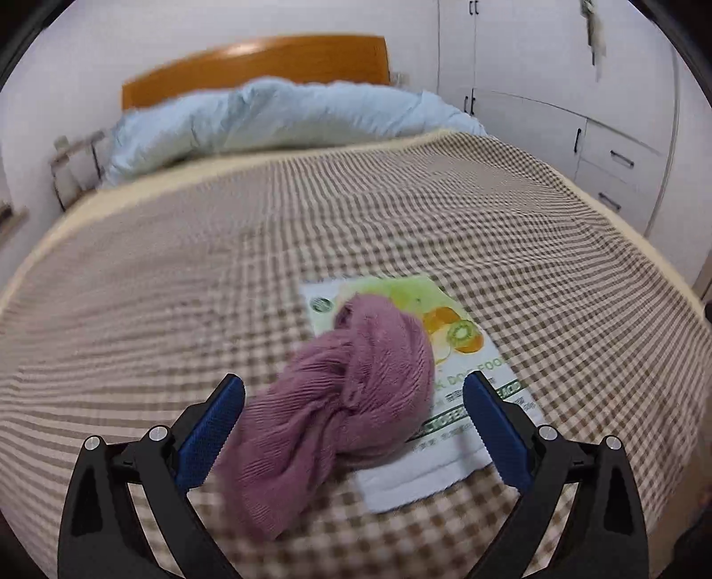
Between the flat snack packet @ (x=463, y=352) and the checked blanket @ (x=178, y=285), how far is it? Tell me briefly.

Straight line: 273 millimetres.

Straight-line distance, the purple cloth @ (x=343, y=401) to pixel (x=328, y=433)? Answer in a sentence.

It comes to 16 millimetres.

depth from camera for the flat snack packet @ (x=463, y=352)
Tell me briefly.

179 millimetres or so.

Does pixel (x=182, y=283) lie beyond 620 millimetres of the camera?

no

